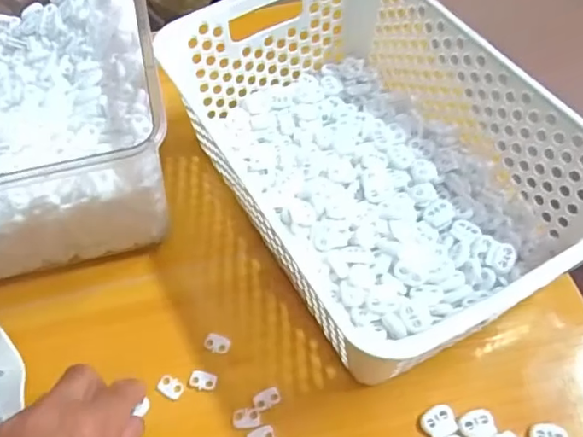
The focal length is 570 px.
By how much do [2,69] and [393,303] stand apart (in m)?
0.402

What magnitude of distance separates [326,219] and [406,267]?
0.222 feet

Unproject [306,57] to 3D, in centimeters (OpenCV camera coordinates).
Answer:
(1.3, -14.7, 52.6)

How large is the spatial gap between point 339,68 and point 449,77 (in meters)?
0.113

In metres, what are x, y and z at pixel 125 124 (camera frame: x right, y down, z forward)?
(-0.125, -0.071, 0.426)

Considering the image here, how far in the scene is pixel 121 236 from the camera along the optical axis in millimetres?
430

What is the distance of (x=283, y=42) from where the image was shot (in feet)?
1.652

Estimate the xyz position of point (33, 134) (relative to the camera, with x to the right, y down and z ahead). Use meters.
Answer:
(-0.194, -0.063, 0.422)

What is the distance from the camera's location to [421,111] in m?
0.493

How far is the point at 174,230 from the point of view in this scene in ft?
1.553

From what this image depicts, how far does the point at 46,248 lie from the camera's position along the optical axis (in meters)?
0.419

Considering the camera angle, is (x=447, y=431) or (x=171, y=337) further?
(x=171, y=337)

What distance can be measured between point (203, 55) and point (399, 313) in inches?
10.16

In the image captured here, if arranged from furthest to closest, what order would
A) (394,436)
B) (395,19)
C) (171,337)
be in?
(395,19)
(171,337)
(394,436)

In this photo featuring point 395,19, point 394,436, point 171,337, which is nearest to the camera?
point 394,436

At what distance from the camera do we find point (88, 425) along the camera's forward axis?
31.0 centimetres

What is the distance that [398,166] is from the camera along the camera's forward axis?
45.9cm

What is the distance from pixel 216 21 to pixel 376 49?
0.499ft

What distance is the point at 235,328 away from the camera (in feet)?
1.385

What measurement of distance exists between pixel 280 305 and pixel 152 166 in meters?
0.139

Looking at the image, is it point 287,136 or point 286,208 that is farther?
point 287,136

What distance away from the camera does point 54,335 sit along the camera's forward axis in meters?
0.407

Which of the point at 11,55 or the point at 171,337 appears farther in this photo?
the point at 11,55
